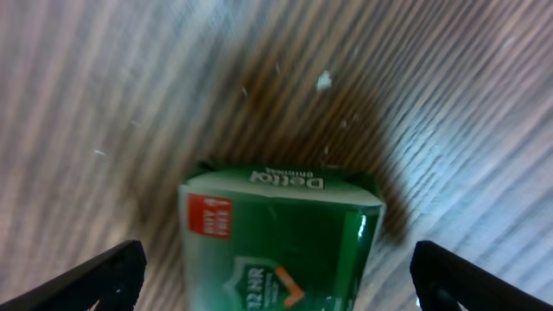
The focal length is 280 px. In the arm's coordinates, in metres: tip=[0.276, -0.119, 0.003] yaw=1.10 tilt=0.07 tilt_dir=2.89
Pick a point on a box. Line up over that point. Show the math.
Box: at (281, 224)
Where the gripper would land: (273, 257)
Offset right in the picture ≈ 0.002 m
Offset up in the picture ≈ 0.025 m
Picture right, in the arm's axes = (cos(yaw), sin(yaw)) = (cos(1.10), sin(1.10)) = (0.454, 0.891)
Picture up, in the arm's axes = (-sin(yaw), cos(yaw)) = (-0.891, 0.454)
Move = offset right · picture right + offset up · picture up = 0.002 · (0.454, 0.891) + 0.025 · (-0.891, 0.454) = (-0.021, 0.013) m
Target = tip + move = (0.276, -0.119) + (-0.021, 0.013) = (0.255, -0.106) m
Length of the move = √((-0.021)² + 0.013²) = 0.025 m
Lined up already (within 0.02 m)? 0.025 ≥ 0.02, so no
